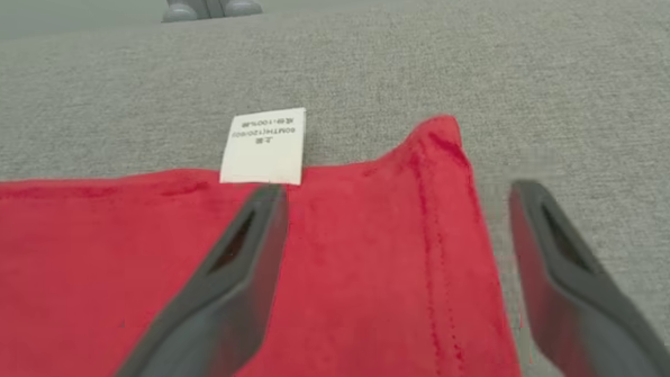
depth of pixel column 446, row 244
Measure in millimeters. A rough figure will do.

roughly 154 millimeters

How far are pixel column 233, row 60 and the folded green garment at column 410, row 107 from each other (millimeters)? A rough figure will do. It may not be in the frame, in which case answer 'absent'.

absent

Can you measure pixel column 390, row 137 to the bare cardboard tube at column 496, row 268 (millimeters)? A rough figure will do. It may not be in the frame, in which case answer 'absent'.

absent

